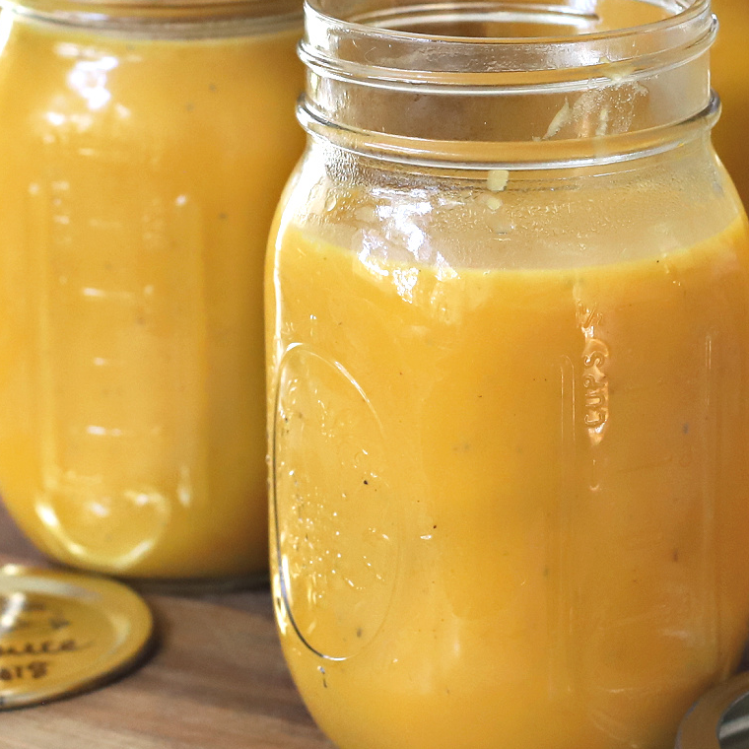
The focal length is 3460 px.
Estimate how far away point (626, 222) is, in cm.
58.1
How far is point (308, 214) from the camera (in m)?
0.595
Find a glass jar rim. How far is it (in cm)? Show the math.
Position in the image: (507, 56)
Edges: (303, 56), (707, 52)
Size in the image = √((707 - 303)² + (56 - 52)²) = 404 px
Real size ≈ 6.8 cm
Depth = focal length × real size / size in the image = 3460 × 6.8 / 404 = 58.2 cm
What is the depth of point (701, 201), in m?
0.593
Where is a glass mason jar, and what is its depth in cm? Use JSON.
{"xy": [513, 377], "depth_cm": 57.3}
